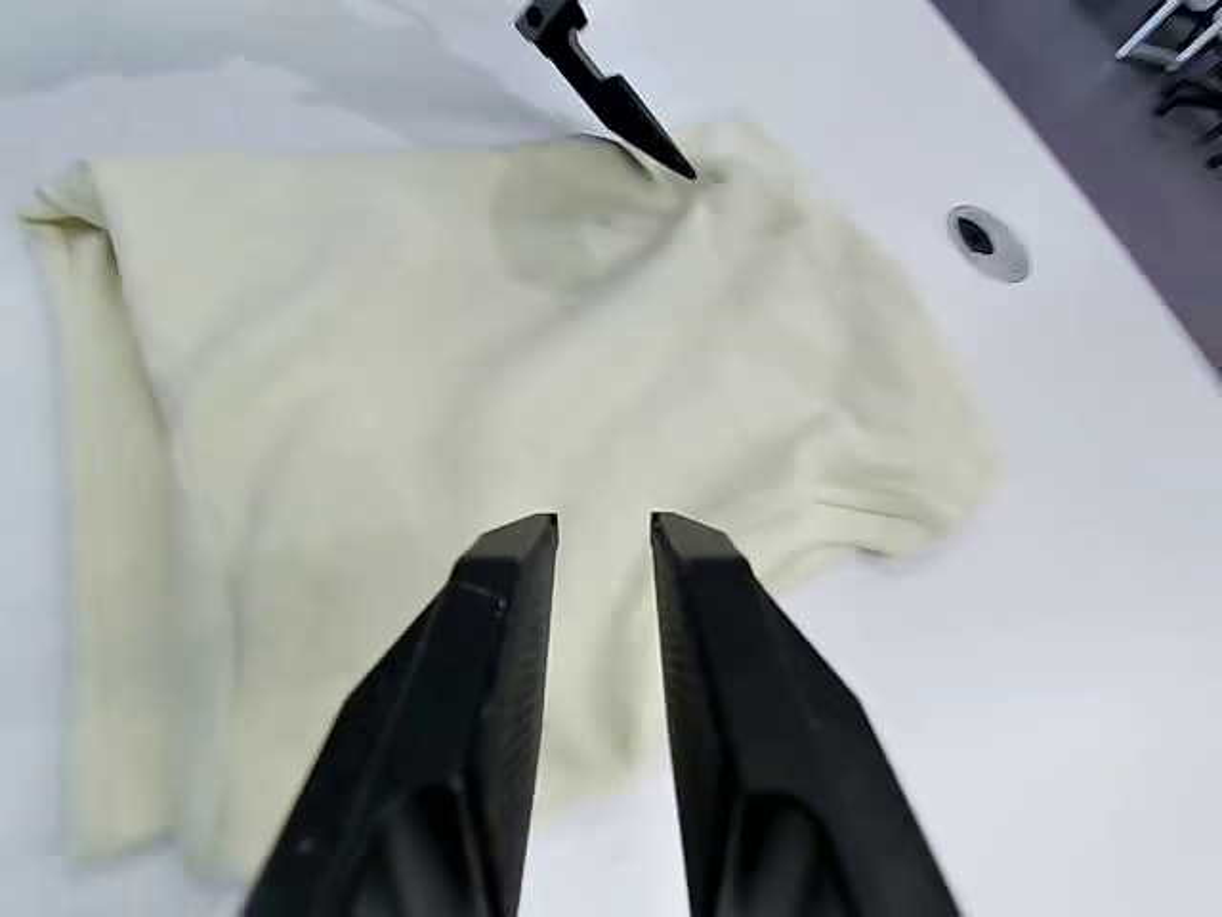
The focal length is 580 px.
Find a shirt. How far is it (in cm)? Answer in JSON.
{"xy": [382, 423], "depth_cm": 20.4}
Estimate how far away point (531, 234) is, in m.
0.266
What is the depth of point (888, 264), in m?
0.316
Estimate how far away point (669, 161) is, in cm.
29.0
